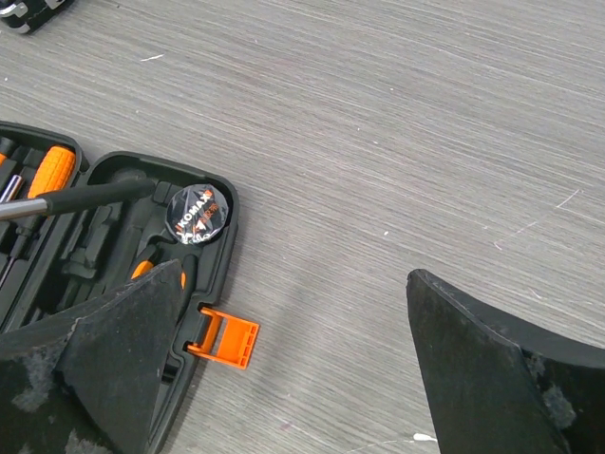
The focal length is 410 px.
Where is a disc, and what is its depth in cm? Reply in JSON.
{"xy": [198, 206], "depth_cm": 34.6}
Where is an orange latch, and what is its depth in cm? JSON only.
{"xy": [240, 331], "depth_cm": 32.9}
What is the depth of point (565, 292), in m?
0.337
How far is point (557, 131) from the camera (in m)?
0.387
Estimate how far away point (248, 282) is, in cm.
35.3
